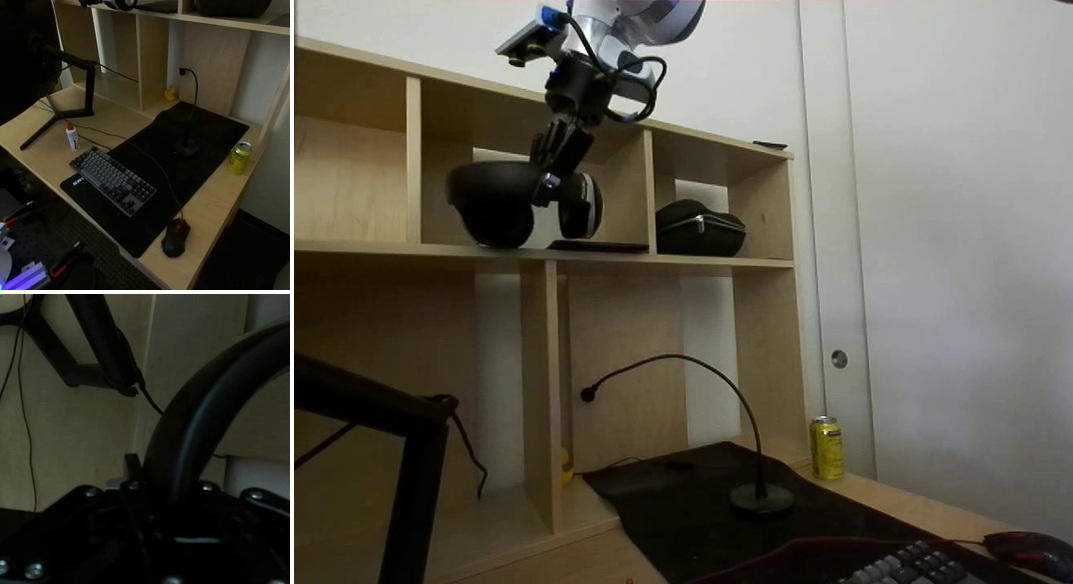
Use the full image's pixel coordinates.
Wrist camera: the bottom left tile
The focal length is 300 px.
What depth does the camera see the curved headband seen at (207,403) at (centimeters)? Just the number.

11.9

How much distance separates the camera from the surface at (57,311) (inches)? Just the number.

25.2

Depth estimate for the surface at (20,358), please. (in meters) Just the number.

0.611

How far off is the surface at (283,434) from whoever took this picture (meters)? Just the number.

0.630

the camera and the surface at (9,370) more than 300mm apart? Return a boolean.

true

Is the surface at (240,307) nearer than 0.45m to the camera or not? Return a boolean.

false

